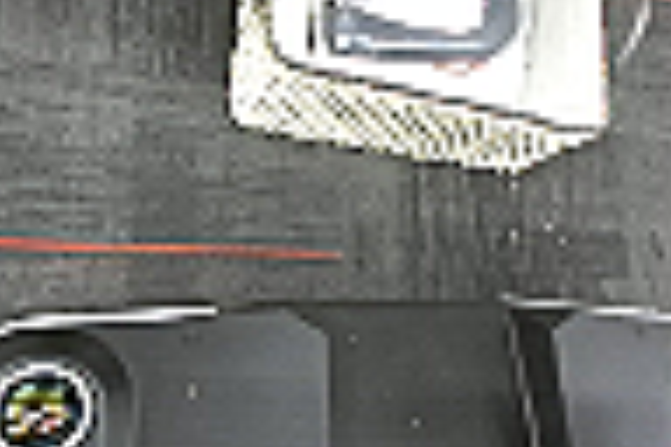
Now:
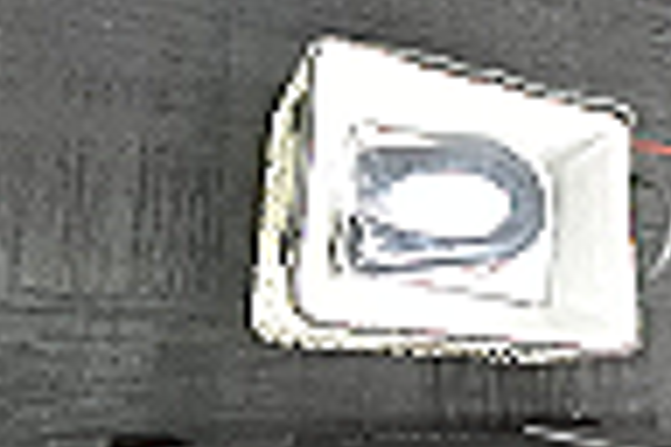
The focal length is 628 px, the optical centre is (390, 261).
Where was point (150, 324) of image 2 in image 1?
[129, 101]
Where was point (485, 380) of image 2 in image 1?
[458, 186]
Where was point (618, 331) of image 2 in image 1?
[587, 115]
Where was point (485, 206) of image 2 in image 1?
[461, 7]
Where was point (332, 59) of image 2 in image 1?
out of view
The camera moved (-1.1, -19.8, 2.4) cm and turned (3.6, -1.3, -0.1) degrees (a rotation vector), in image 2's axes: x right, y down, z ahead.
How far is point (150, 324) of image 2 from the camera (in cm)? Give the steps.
Match in image 1: (129, 101)
Lens distortion: small
Without the rotation = (129, 101) rotated by (-3.6, 1.3, 0.1) degrees = (149, 143)
Disparity in y = 143 - 324 = -181 px
Pixels from centre = 143 - 261 = -118 px
Depth = (focal length · move down - pixels from centre · move ahead) / disparity = (628 · (-19.8) - (-118) · 2.4) / (-181) = (-12434.4 - (-283.2)) / (-181) = -12151.2 / (-181) = 67.1 cm
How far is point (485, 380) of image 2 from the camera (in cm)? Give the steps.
Match in image 1: (458, 186)
Lens distortion: small
Without the rotation = (458, 186) rotated by (-3.6, 1.3, 0.1) degrees = (472, 226)
Disparity in y = 226 - 380 = -154 px
Pixels from centre = 226 - 261 = -35 px
Depth = (focal length · move down - pixels from centre · move ahead) / disparity = (628 · (-19.8) - (-35) · 2.4) / (-154) = (-12434.4 - (-84)) / (-154) = -12350.4 / (-154) = 80.2 cm
